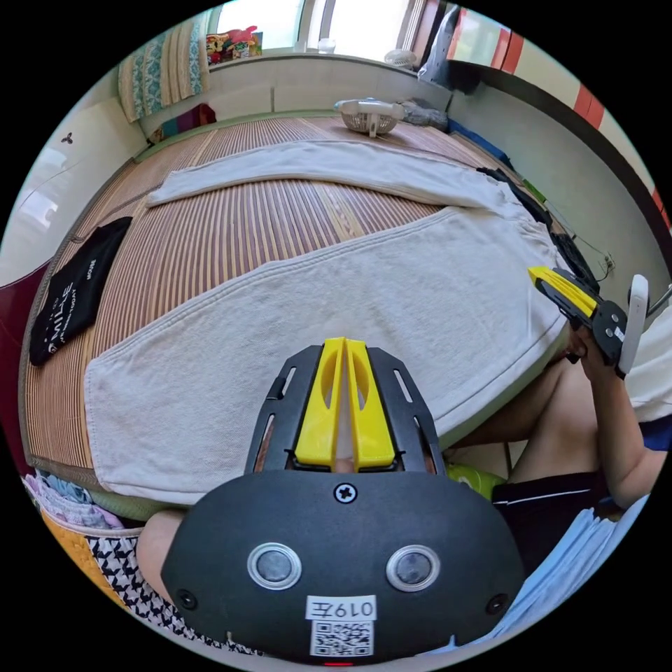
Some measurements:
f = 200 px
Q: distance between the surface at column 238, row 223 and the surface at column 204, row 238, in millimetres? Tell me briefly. approx 58 mm
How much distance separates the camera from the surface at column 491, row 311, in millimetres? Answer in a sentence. That's 250 mm.
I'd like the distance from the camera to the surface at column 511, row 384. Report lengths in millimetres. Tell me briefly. 218 mm.
